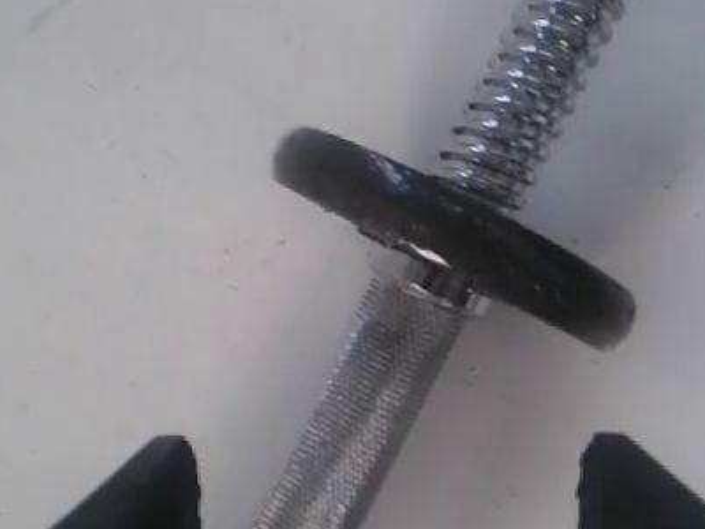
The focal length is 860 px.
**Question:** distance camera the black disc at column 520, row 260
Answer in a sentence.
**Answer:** The range from the camera to the black disc at column 520, row 260 is 160 millimeters.

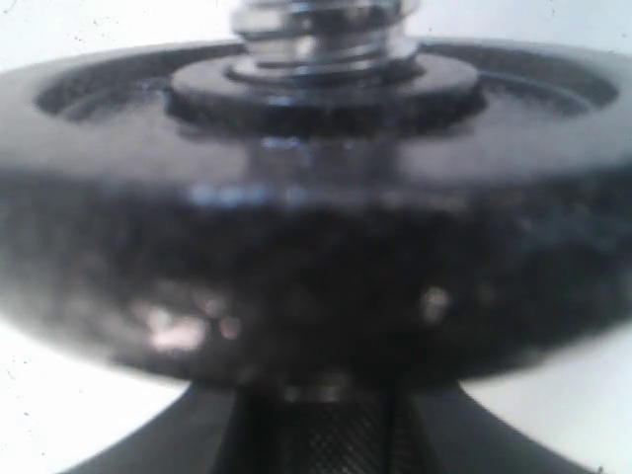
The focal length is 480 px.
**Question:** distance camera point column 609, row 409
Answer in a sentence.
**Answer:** The range from the camera to point column 609, row 409 is 142 millimeters.

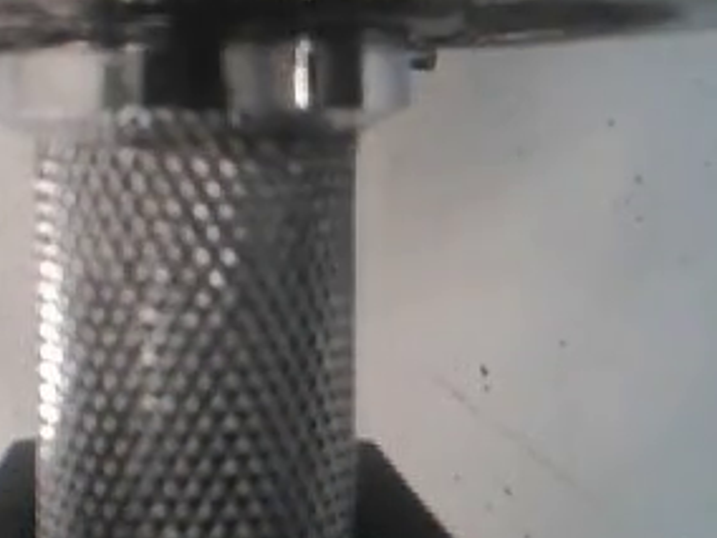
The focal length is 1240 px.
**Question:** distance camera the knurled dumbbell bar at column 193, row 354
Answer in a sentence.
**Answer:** The range from the camera to the knurled dumbbell bar at column 193, row 354 is 83 millimeters.

